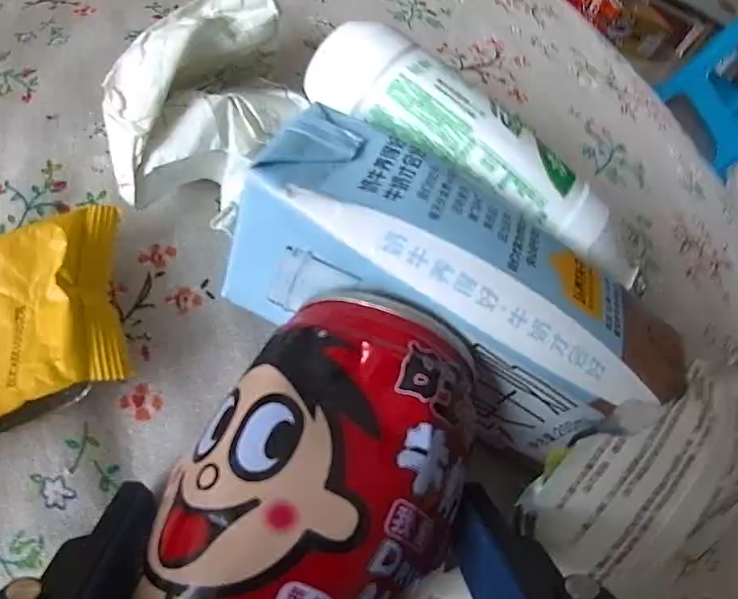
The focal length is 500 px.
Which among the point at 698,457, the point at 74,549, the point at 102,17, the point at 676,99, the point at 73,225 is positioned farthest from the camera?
the point at 676,99

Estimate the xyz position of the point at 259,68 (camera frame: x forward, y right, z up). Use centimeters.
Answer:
(14.8, -3.3, 7.7)

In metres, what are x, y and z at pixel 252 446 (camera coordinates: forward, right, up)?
(0.085, -0.021, -0.027)

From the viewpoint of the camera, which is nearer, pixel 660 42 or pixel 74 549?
pixel 74 549

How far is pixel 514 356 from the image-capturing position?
10.0 centimetres

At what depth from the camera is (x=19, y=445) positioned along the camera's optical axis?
0.327 ft

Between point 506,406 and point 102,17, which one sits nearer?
point 506,406

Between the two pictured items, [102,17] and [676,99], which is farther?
[676,99]

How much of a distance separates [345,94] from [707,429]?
122mm

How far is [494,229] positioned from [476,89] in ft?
0.17

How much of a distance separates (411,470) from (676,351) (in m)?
0.08

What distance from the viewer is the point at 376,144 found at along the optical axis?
0.360 feet

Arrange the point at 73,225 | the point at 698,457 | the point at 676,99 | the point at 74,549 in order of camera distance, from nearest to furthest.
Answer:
1. the point at 74,549
2. the point at 698,457
3. the point at 73,225
4. the point at 676,99

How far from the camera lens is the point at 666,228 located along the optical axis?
0.22 meters

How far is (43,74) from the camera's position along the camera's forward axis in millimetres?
155

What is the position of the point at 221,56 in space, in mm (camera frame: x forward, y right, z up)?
(130, -41, 73)

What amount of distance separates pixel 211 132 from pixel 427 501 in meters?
0.11

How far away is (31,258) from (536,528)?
14.3 cm

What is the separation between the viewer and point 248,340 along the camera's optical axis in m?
0.13

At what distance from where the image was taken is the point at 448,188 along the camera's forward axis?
0.356 ft

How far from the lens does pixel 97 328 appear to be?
0.347 ft

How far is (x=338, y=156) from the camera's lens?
0.10m

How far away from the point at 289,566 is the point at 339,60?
0.12m
